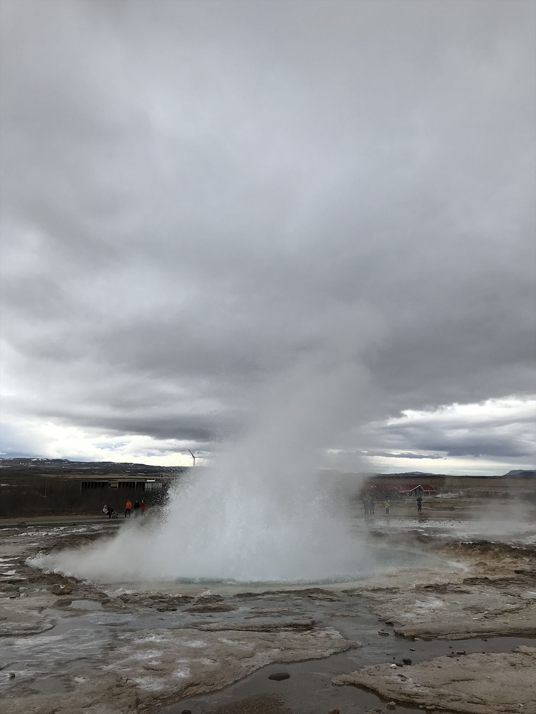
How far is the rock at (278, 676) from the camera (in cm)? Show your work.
Edge pixels: (268, 678), (290, 675)
Real size ~ 27.4 cm
Size in the image = sqrt((290 - 268)**2 + (678 - 675)**2) = 22 px
Focal length ~ 500 px
Distance = focal length * real size / size in the image = 500 * 27.4 / 22 = 622.7 cm
